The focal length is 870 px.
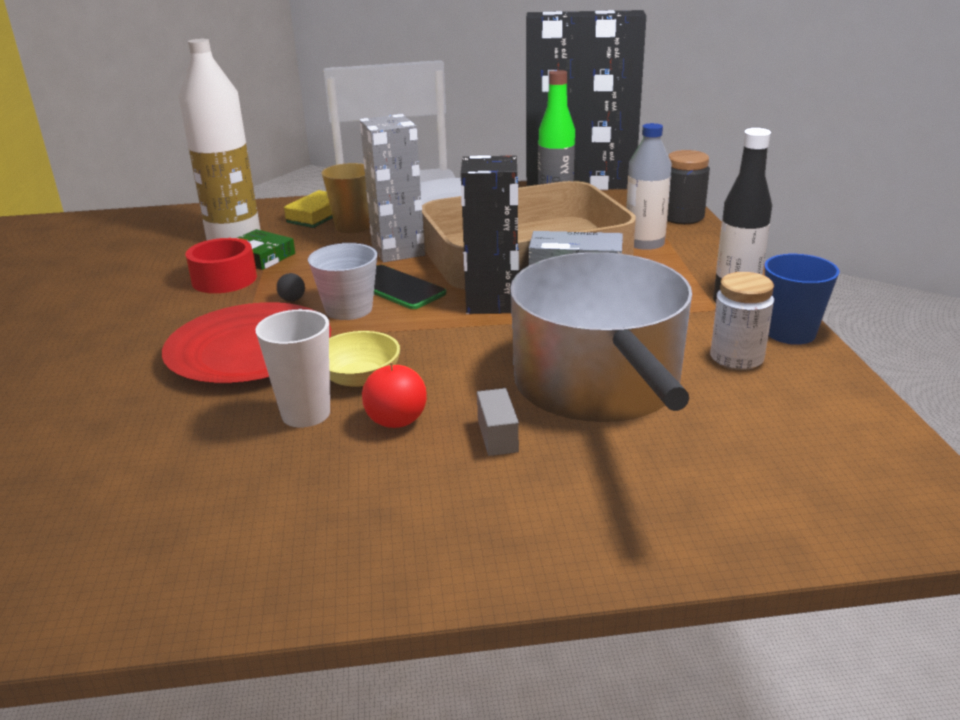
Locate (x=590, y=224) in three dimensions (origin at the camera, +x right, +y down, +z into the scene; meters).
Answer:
(0.183, -0.224, 1.438)

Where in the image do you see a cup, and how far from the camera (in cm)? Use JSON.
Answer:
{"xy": [298, 364], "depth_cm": 90.4}

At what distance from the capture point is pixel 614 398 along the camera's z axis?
92.9 centimetres

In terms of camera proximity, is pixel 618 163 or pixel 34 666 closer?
pixel 34 666

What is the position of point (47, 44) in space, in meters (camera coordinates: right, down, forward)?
(-1.739, -1.269, 3.496)

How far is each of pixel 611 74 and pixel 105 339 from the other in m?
0.922

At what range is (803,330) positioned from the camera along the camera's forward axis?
1.066 meters

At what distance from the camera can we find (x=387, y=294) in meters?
1.217

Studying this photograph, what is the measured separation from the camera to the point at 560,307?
108.1 cm

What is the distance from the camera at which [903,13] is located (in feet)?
9.645

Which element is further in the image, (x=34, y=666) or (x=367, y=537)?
(x=367, y=537)

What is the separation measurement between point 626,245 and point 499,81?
2.886 meters

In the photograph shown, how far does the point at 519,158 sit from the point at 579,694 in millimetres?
2826

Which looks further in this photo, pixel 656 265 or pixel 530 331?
pixel 656 265

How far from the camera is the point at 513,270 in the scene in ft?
3.743

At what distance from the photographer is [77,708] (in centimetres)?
176.2

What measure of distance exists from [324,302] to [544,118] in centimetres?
52.1

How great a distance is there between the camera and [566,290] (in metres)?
1.073
